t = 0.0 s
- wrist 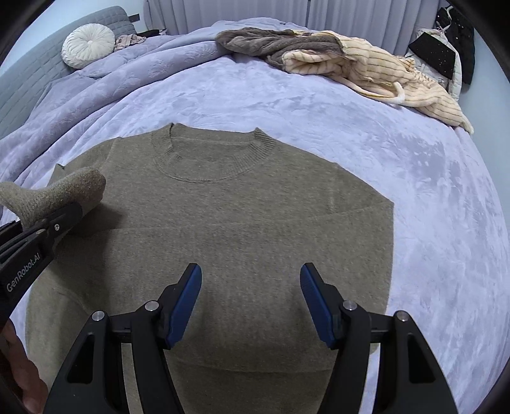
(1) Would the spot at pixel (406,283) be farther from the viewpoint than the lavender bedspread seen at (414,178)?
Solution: no
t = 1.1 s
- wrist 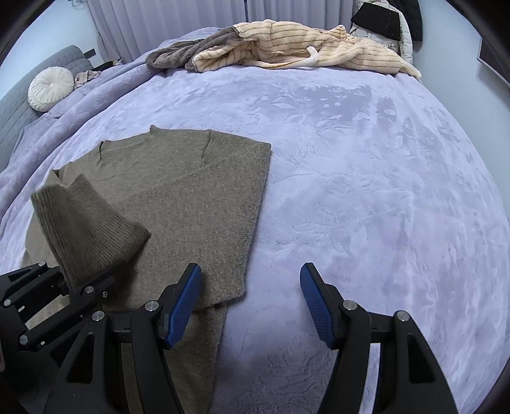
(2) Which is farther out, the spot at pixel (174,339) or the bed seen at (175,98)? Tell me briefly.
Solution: The bed seen at (175,98).
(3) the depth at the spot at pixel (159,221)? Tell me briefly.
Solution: It's 175 mm away.
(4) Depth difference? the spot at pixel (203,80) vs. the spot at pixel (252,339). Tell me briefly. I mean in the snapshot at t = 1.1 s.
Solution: 189 mm farther.
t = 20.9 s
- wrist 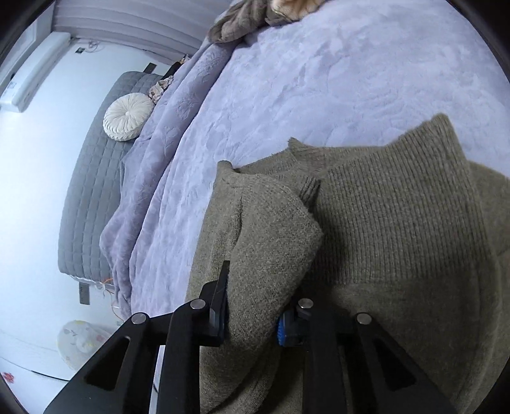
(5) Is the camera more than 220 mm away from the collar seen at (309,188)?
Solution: no
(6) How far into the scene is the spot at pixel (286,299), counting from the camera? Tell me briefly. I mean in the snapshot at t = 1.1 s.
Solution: Depth: 133 mm.
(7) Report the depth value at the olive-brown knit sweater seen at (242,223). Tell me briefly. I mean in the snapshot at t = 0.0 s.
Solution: Its depth is about 184 mm.
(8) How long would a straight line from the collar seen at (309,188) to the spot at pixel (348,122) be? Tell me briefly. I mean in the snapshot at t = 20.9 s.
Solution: About 56 mm, straight-line.
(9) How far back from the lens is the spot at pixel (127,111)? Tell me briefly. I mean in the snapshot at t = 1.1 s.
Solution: About 319 mm from the camera.
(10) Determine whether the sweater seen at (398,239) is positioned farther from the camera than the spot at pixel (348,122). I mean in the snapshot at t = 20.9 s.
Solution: no
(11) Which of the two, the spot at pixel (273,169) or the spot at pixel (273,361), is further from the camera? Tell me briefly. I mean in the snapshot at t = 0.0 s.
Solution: The farther one is the spot at pixel (273,169).
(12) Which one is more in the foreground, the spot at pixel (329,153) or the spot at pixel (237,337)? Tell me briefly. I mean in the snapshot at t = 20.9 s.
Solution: The spot at pixel (237,337), it seems.
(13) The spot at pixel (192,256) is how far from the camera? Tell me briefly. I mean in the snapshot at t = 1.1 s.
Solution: 151 mm, roughly.
